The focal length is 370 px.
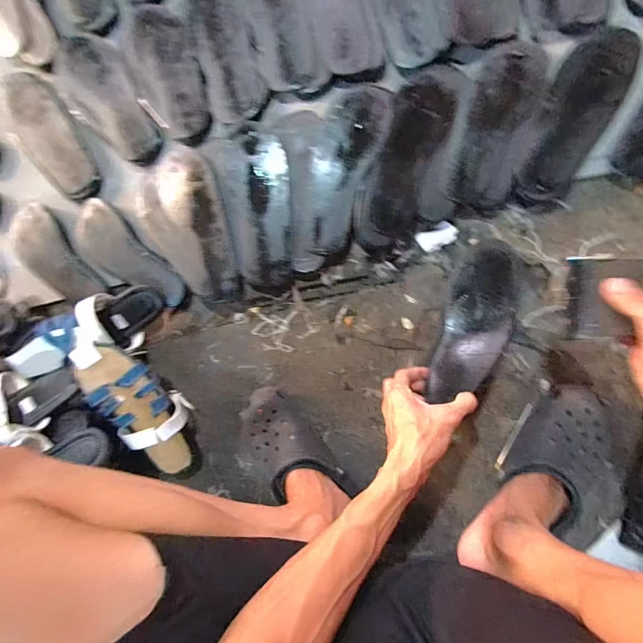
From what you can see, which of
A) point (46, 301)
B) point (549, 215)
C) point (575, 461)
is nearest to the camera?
point (575, 461)

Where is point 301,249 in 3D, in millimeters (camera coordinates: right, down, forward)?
(-29, -105, 530)

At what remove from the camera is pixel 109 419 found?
0.548m

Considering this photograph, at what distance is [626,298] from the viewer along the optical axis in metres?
0.347

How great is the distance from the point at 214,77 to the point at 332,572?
671mm

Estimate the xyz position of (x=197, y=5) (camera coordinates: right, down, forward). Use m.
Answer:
(-0.201, -0.512, 0.593)

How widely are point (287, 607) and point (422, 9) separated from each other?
2.447 feet

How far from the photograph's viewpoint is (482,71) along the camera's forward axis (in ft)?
1.729

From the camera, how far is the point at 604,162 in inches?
20.37

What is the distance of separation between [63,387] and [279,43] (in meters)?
0.609

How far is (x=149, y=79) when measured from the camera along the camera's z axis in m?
0.589

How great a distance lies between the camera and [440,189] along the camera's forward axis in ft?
1.743

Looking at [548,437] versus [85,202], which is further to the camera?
[85,202]

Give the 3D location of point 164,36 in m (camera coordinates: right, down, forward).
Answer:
(-0.253, -0.459, 0.589)

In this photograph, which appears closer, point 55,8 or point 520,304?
point 520,304

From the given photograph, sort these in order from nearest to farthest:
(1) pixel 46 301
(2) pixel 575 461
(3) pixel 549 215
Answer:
1. (2) pixel 575 461
2. (3) pixel 549 215
3. (1) pixel 46 301

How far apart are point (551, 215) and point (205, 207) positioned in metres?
0.511

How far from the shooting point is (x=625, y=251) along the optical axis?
0.520m

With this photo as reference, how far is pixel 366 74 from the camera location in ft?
1.755

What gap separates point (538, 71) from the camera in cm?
51.6

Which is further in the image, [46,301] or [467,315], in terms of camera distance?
[46,301]

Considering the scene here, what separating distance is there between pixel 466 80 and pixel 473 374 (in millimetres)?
420

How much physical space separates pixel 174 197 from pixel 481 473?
61.5cm
